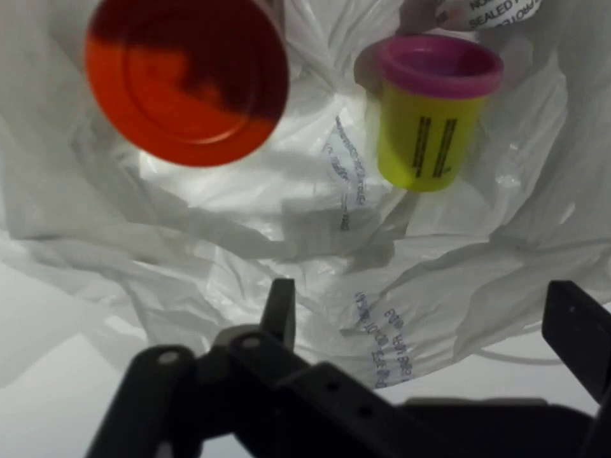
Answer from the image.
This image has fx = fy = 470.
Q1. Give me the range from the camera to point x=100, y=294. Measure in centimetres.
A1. roughly 19.8 cm

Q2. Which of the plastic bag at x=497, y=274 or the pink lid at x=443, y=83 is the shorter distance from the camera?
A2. the pink lid

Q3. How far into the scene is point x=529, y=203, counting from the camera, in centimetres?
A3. roughly 22.6 cm

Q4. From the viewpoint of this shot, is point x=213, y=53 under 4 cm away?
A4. no

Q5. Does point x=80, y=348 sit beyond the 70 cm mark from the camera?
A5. no

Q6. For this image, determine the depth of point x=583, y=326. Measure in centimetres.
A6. roughly 13.1 cm

